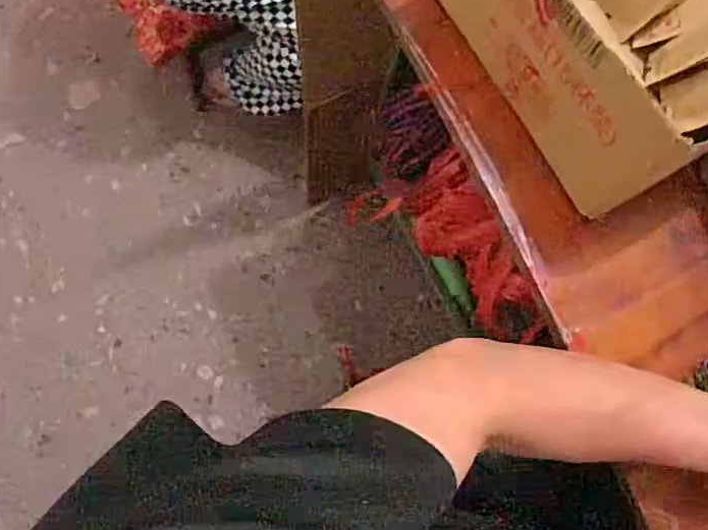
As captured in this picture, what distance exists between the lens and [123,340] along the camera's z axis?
3.887 feet

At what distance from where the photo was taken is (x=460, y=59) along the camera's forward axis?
1.613 ft

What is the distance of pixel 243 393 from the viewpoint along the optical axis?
3.873ft

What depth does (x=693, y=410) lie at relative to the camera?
0.345m

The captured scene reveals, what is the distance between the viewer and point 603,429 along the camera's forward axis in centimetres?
33.6

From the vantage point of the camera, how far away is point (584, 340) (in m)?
0.440

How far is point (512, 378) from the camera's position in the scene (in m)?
0.338

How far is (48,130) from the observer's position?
1282mm
